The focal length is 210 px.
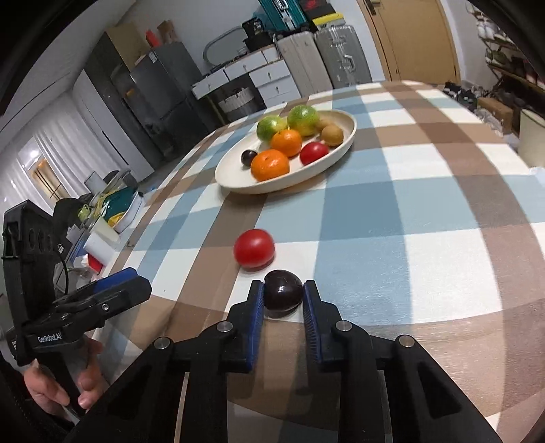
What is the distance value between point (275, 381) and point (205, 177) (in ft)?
1.15

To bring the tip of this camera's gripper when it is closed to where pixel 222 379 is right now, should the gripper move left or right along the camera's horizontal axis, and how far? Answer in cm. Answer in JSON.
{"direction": "left", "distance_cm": 2.0}

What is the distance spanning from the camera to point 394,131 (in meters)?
0.23

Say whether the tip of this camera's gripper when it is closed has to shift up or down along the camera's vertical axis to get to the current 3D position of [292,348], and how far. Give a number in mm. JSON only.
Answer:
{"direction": "down", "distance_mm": 34}

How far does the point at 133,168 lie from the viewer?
284.0 centimetres

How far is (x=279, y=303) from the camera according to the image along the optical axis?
12.4cm

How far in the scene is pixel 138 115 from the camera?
2032 mm

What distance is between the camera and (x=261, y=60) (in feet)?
4.73

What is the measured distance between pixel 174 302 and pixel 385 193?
22.9 centimetres

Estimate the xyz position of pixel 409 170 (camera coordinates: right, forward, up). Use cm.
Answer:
(12.7, 17.4, 6.6)

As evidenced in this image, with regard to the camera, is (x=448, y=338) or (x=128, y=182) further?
(x=128, y=182)

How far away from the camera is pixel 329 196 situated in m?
0.19

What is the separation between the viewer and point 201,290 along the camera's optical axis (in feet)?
0.60

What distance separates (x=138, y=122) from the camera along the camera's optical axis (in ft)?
7.05

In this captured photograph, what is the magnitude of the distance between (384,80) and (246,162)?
238.9cm

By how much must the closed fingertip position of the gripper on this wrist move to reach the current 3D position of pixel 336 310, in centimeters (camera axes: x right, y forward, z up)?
(2.4, -3.8, 0.2)

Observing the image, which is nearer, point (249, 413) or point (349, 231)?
point (249, 413)

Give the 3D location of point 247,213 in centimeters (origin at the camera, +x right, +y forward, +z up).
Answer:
(-3.9, 22.8, 2.5)

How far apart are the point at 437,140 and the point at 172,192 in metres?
0.48

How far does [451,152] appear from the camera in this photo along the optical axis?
0.17m

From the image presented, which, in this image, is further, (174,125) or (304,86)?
(174,125)

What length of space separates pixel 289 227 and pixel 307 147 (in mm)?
90

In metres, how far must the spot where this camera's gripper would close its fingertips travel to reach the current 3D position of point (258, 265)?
0.04

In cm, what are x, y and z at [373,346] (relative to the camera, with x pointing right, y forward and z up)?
(3.5, 6.7, -4.3)

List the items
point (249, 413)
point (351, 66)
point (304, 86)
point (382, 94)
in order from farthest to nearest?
1. point (304, 86)
2. point (351, 66)
3. point (382, 94)
4. point (249, 413)

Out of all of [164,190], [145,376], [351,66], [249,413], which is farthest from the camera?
[351,66]

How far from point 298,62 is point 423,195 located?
2011mm
